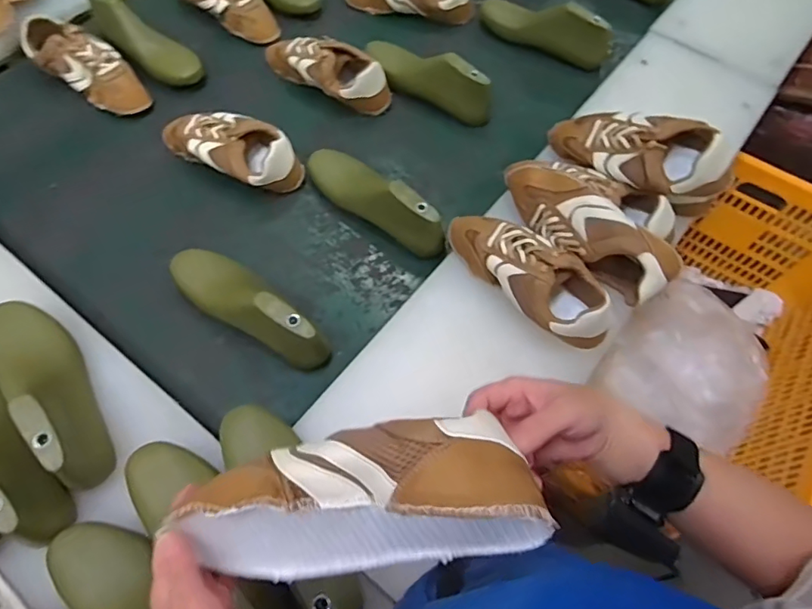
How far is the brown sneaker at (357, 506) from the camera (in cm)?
32.7
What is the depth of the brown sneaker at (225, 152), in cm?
81.7
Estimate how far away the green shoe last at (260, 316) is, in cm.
68.9
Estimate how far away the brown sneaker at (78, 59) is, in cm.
89.2
